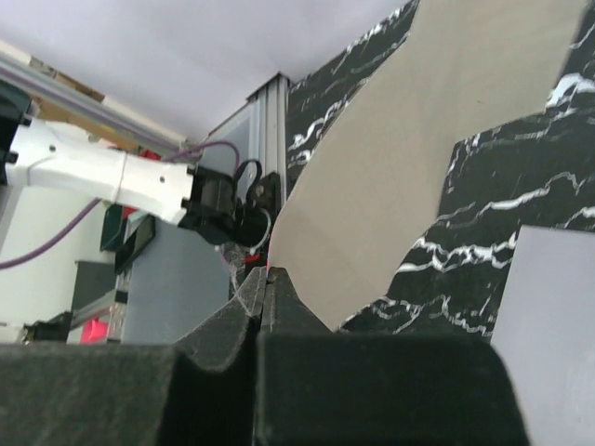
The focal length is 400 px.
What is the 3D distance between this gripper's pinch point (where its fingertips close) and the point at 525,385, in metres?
0.274

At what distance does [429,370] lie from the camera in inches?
1.25

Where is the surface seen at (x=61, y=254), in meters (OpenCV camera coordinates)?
(-1.328, 0.175, 2.227)

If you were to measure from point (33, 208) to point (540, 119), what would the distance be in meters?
2.476

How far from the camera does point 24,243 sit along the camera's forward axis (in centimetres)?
208.6

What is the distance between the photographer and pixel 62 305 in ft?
7.013

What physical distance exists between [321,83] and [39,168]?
420 mm

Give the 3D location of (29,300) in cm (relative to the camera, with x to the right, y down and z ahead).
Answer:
(-137.9, 39.9, 202.0)

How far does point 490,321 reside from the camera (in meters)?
0.349

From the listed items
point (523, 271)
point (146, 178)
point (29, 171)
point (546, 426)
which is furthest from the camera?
point (146, 178)

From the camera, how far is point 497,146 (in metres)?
0.400

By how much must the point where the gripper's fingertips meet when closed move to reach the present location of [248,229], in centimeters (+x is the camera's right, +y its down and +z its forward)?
(-5.8, -0.9, 42.1)

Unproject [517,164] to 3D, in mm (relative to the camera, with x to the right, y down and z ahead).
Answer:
(206, -54, 380)

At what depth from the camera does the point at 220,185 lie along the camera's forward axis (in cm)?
52.4

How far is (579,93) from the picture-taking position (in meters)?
0.362

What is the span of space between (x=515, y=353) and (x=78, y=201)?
257.4 cm

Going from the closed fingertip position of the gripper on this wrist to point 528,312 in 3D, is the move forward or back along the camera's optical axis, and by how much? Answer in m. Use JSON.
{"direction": "forward", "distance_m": 0.182}

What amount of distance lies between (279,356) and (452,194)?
0.416 m

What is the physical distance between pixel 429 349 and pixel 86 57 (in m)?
0.810

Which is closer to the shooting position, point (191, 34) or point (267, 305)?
point (267, 305)

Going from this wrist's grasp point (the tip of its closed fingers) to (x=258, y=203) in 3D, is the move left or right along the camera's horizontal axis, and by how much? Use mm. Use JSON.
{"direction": "left", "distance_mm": 49}

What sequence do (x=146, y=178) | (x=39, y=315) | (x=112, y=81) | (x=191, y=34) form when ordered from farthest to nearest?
(x=39, y=315) → (x=112, y=81) → (x=191, y=34) → (x=146, y=178)

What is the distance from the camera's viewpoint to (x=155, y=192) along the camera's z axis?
1.570 ft

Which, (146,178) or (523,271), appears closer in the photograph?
(523,271)

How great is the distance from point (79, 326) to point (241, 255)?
63.6cm

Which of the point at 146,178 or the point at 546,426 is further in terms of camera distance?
the point at 146,178

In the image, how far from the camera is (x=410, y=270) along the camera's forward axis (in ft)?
1.377
